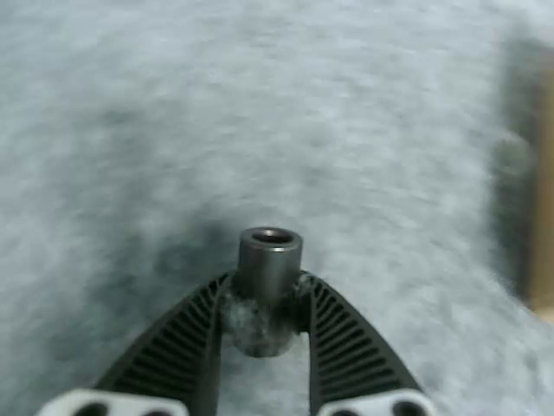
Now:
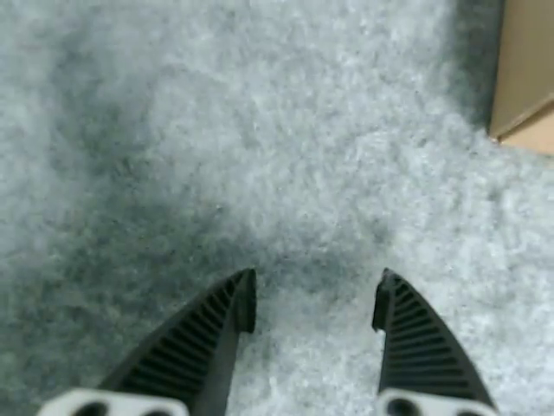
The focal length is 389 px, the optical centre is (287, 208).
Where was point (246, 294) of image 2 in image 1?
on the gripper
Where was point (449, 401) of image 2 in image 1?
on the gripper
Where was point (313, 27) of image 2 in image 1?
[379, 197]
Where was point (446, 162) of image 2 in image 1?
[485, 328]
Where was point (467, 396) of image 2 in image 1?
on the gripper
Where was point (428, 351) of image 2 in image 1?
on the gripper
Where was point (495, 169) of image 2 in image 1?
[528, 342]
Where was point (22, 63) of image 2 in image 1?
[150, 188]
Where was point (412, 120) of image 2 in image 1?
[457, 286]
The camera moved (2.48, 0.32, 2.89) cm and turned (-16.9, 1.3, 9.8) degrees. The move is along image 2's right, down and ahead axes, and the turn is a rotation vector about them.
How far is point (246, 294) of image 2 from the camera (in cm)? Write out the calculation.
In image 1: it moves with the camera, so can't triangulate
Estimated depth ~ 11.3 cm
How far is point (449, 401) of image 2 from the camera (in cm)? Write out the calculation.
In image 1: it moves with the camera, so can't triangulate
Estimated depth ~ 7.2 cm
